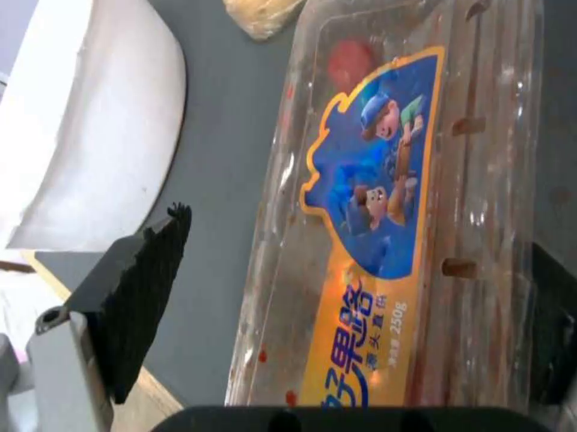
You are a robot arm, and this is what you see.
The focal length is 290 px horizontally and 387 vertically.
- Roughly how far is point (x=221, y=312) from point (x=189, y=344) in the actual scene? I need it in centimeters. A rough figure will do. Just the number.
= 3
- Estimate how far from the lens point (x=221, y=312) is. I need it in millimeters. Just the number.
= 189
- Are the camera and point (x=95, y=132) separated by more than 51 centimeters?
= No
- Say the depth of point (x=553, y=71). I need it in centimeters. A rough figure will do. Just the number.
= 11
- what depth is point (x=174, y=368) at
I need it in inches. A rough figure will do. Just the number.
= 8
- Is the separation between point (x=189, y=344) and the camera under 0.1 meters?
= No
